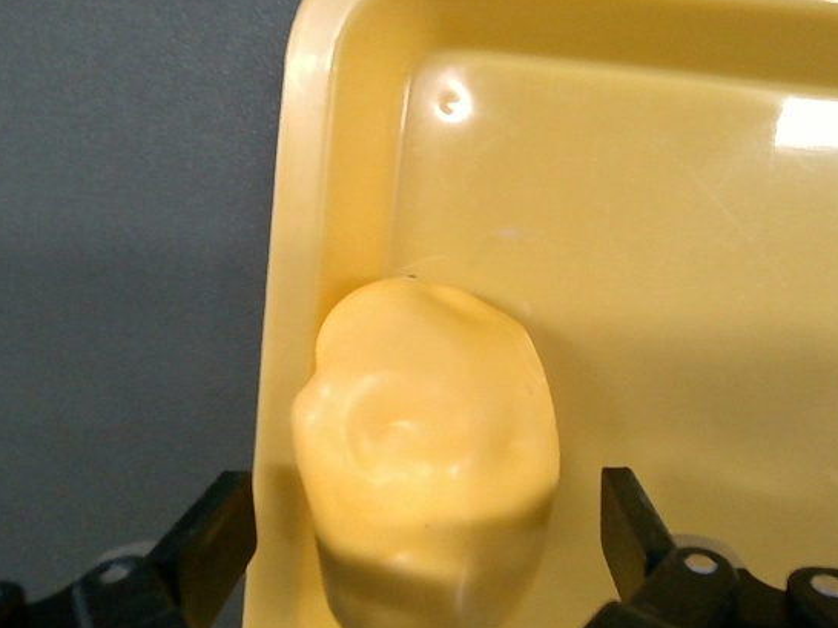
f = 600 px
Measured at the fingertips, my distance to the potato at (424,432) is 49 mm.
